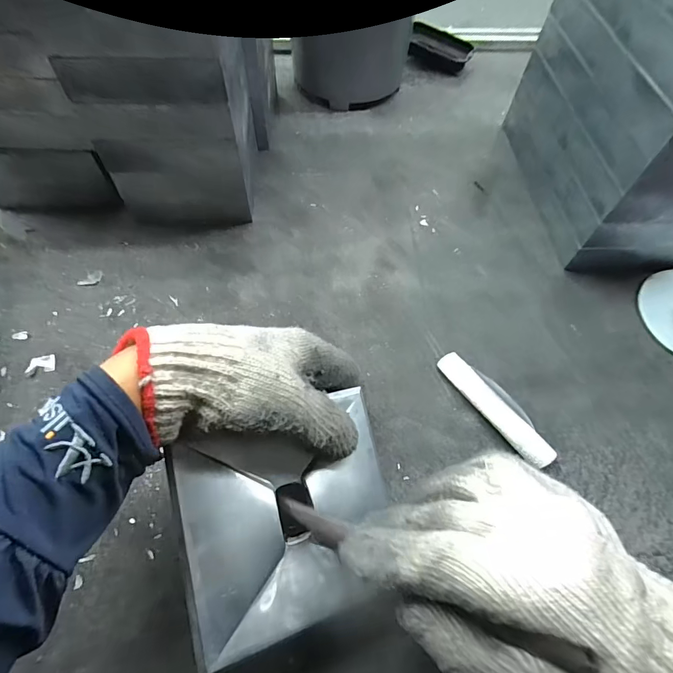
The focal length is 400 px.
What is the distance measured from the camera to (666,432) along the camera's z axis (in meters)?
0.351

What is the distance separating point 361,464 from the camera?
262 millimetres

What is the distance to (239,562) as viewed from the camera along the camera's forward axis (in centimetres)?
22.4

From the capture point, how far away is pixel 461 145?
547 millimetres

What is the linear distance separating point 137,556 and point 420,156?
1.739 ft

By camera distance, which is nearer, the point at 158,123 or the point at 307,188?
the point at 158,123

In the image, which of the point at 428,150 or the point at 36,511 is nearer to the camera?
the point at 36,511

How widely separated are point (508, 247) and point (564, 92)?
0.173m

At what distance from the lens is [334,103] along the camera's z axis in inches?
22.43

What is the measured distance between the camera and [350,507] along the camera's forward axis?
9.74 inches

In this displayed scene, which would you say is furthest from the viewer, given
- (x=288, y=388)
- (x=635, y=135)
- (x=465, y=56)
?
(x=465, y=56)

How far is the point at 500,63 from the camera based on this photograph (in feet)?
2.130

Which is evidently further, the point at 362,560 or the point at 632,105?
the point at 632,105

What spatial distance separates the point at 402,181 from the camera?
507 mm

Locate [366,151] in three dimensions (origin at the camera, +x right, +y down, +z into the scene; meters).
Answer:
(0.040, -0.244, 0.530)

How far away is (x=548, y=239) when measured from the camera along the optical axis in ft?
1.508

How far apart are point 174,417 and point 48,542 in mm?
68

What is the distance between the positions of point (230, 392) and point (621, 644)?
0.197m

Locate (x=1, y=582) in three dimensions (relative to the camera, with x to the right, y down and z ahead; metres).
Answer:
(-0.129, 0.094, 0.154)

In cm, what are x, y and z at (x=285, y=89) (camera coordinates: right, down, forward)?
(-7.6, -36.6, 59.7)

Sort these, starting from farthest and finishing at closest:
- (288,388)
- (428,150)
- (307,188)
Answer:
1. (428,150)
2. (307,188)
3. (288,388)

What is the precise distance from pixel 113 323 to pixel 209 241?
0.431 ft

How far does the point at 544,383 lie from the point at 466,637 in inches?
9.74
